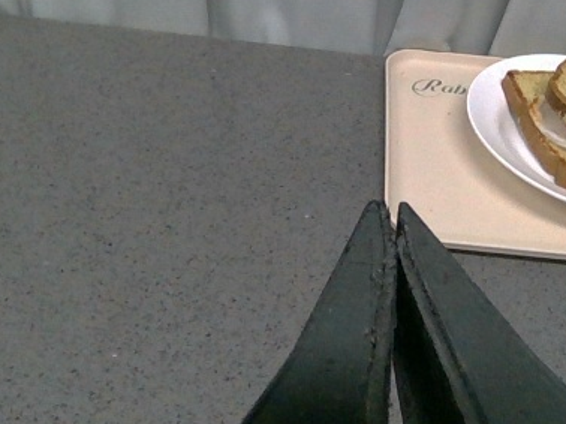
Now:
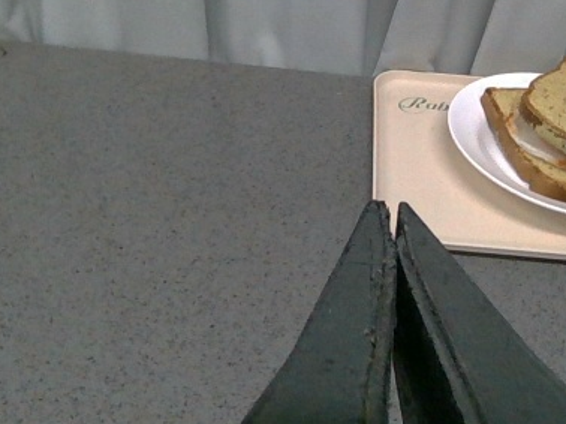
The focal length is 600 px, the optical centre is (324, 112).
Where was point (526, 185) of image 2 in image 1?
[551, 178]
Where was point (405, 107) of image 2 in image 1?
[419, 89]
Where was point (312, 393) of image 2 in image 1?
on the gripper
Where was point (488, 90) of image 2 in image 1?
[510, 73]
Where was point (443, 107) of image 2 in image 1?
[461, 90]
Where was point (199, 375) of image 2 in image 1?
[194, 391]
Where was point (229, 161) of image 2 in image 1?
[230, 147]
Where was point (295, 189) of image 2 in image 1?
[301, 180]
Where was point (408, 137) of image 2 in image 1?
[422, 123]
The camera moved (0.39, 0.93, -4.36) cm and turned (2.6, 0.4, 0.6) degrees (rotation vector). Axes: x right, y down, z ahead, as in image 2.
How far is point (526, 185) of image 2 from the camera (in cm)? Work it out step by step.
Same point in image 1: (551, 178)
Lens distortion: small
Corrected for the turn = (551, 178) rotated by (-2.6, -0.4, -0.6) degrees = (548, 203)
Shift in x = 548 - 526 = 22 px
Pixels from centre = 548 - 324 = 224 px
Depth = (focal length × move right - pixels from centre × move ahead) / shift = (600 × 0.39 - 224 × (-4.36)) / 22 = (234 - (-976.64)) / 22 = 1210.64 / 22 = 55.0 cm
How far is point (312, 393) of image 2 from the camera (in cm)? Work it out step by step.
Same point in image 1: it moves with the camera, so can't triangulate
Depth ≈ 6.1 cm
